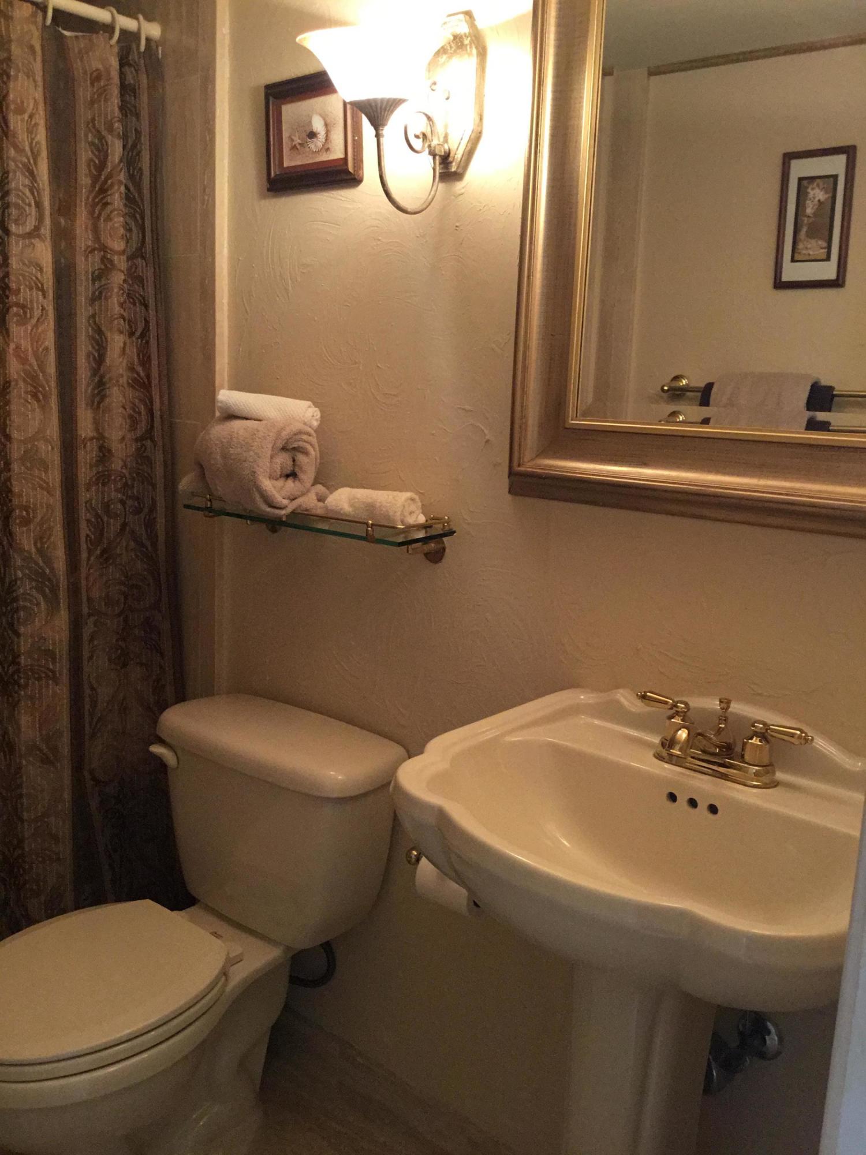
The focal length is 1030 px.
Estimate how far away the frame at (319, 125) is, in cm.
174.2
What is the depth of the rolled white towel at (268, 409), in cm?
183.1
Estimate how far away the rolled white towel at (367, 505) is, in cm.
169.5
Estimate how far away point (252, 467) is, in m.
1.80
